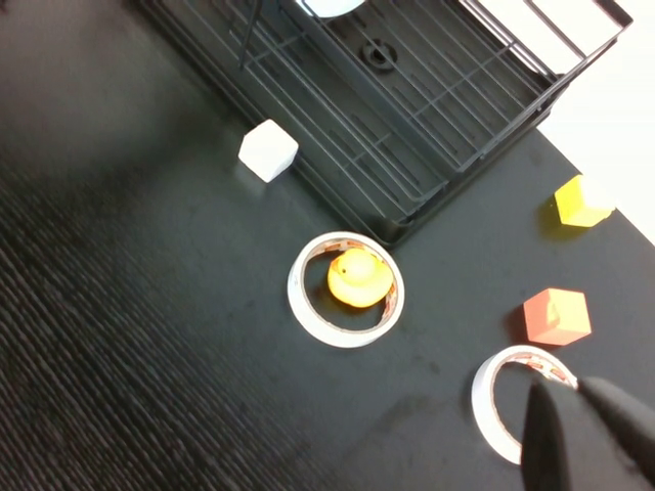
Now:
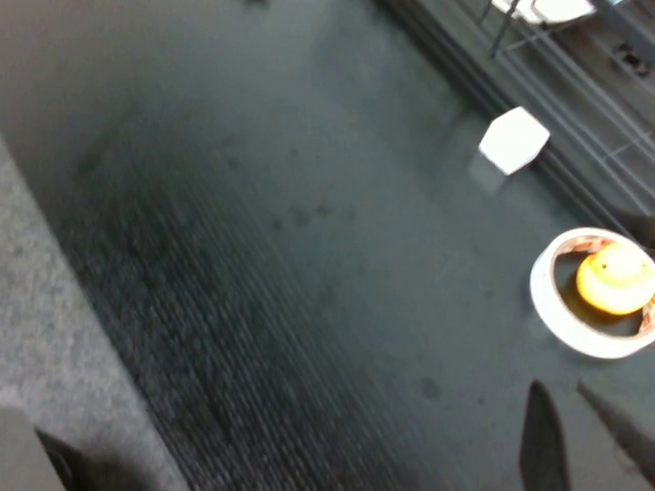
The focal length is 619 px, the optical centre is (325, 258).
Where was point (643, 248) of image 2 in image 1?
[382, 243]
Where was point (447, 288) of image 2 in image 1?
[212, 305]
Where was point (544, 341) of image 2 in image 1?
[300, 340]
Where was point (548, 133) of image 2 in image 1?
[297, 144]
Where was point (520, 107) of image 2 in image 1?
[270, 120]
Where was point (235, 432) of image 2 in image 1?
[5, 484]
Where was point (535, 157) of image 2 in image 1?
[290, 164]
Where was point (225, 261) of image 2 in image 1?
out of view
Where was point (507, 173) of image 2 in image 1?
[266, 181]
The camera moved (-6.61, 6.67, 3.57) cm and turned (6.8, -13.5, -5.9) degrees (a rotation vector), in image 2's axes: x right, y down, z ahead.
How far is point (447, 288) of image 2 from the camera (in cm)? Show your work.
Match in image 1: (212, 305)
Lens distortion: small
With the camera's turn undone = (212, 305) rotated by (-6.8, 13.5, 5.9) degrees = (350, 374)
Parallax in x = 350 - 447 = -97 px
Pixels from centre = 350 - 325 = 25 px
Depth = (focal length * move right - pixels from centre * move ahead) / parallax = (619 * (-6.61) - 25 * 3.57) / (-97) = (-4091.59 - 89.25) / (-97) = -4180.84 / (-97) = 43.1 cm
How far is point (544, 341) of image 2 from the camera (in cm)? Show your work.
Match in image 1: (300, 340)
Lens distortion: small
With the camera's turn undone = (300, 340) rotated by (-6.8, 13.5, 5.9) degrees = (436, 423)
Parallax in x = 436 - 544 = -108 px
Pixels from centre = 436 - 325 = 111 px
Depth = (focal length * move right - pixels from centre * move ahead) / parallax = (619 * (-6.61) - 111 * 3.57) / (-108) = (-4091.59 - 396.27) / (-108) = -4487.86 / (-108) = 41.6 cm
